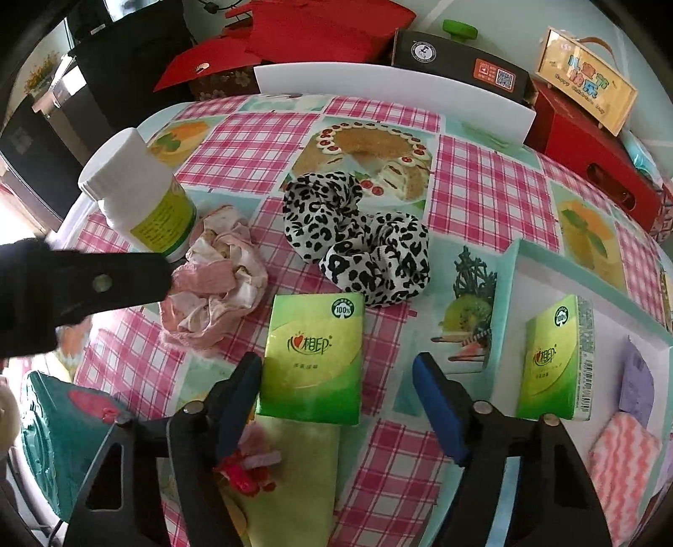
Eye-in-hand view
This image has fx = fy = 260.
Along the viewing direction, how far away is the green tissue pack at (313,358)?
10.9 centimeters
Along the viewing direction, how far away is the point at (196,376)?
13.4 centimeters
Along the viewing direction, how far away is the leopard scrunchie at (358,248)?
13.3 centimeters
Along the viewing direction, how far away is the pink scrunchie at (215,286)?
13.4 centimeters
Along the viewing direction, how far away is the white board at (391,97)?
25.5 centimeters
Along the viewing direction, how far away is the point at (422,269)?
12.9 centimeters
